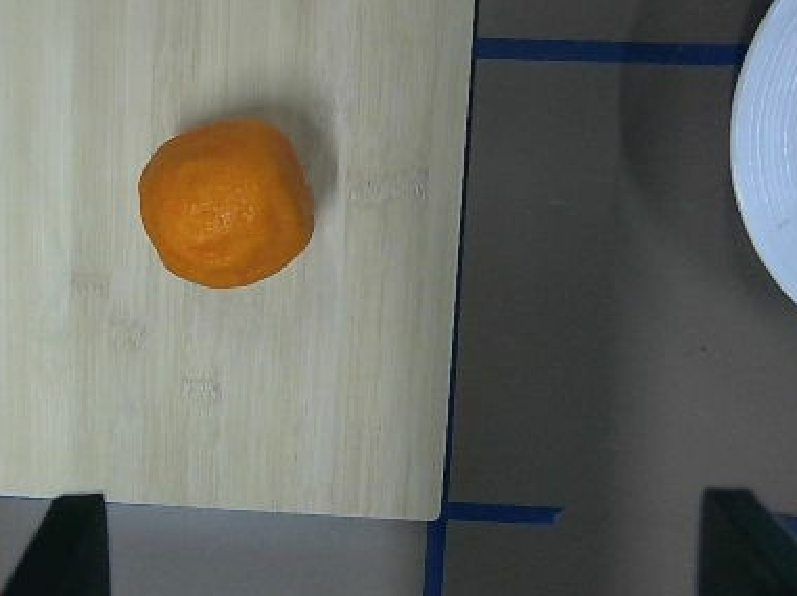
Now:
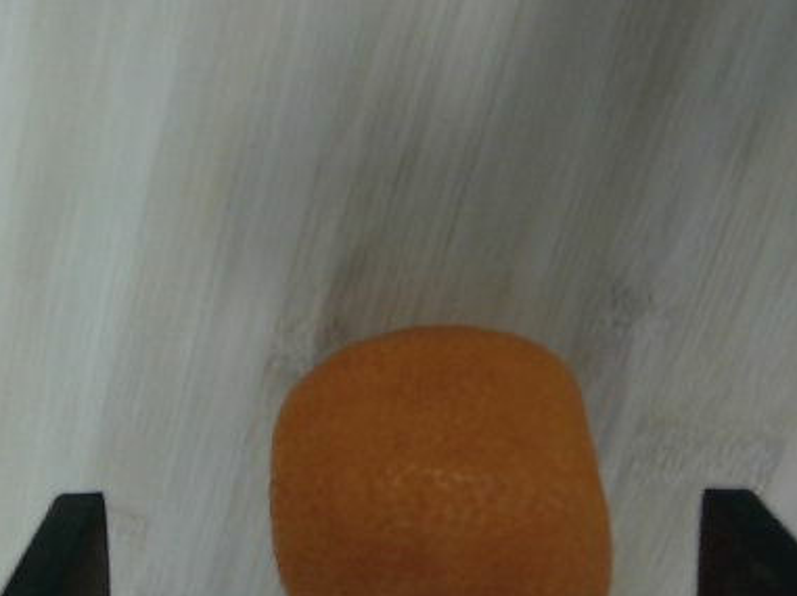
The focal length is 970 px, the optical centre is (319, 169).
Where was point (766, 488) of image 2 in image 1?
[426, 197]
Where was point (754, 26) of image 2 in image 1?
out of view
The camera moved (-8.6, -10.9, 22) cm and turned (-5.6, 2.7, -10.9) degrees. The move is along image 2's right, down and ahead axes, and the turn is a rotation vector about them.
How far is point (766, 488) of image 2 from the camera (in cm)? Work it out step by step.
Match in image 1: (426, 197)
Lens distortion: small
Corrected for the turn = (426, 197) rotated by (5.6, -2.7, 10.9) degrees = (382, 118)
Disparity in x = 382 − 766 = -384 px
Pixels from centre = 382 − 319 = 63 px
Depth = (focal length × move right − pixels from centre × move ahead) ÷ disparity = (970 × (-8.6) − 63 × 22) ÷ (-384) = (-8342 − 1386) ÷ (-384) = -9728 ÷ (-384) = 25.3 cm
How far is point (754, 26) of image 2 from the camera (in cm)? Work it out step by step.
Match in image 1: out of view, so can't triangulate
Depth ≈ 22.2 cm
